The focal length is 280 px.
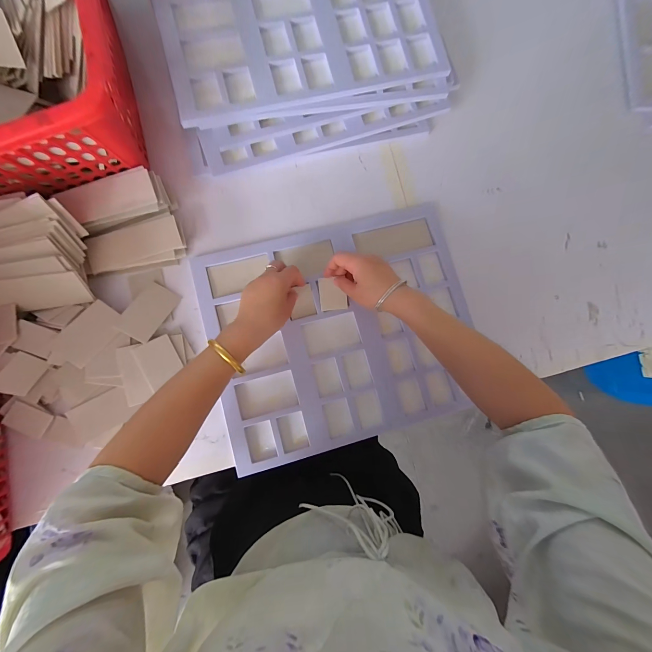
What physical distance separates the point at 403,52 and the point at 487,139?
0.298 meters

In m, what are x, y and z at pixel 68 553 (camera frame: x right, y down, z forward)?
(-0.190, 0.167, 0.205)

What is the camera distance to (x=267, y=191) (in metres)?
0.468

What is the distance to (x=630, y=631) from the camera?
164 mm

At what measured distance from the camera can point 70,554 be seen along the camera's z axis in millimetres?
205

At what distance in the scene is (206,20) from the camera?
1.406 ft

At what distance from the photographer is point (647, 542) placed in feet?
0.655

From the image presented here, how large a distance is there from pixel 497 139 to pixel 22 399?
38.83 inches

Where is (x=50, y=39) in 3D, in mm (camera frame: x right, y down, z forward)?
(-362, -376, 364)

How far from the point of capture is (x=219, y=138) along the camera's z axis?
0.446m

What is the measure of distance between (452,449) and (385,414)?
0.866m

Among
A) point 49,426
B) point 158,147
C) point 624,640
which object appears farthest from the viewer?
point 158,147

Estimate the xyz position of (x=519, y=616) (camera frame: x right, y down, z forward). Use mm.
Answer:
(163, 245, 235)

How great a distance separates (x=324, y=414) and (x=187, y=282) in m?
0.305

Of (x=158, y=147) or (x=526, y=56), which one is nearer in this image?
(x=158, y=147)

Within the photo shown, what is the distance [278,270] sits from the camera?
39.6cm

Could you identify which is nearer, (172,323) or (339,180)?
(172,323)

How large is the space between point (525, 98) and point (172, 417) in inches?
33.14

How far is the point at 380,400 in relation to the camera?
442mm

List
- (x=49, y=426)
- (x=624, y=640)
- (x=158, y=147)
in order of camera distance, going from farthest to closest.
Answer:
(x=158, y=147), (x=49, y=426), (x=624, y=640)

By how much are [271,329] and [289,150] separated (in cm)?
31.6

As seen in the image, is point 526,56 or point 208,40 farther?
point 526,56

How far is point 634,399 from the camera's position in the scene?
1.057 m
